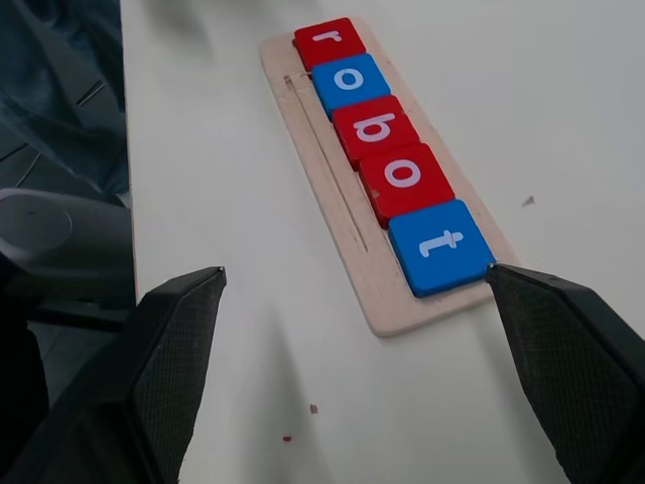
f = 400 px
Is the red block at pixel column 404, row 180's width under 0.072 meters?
yes
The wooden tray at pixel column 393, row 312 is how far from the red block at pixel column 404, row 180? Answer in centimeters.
Straight line: 5.4 centimeters.
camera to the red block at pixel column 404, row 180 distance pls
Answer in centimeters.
16.3 centimeters from the camera.
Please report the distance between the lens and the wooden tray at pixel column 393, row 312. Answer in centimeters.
Roughly 14.9 centimeters from the viewpoint.
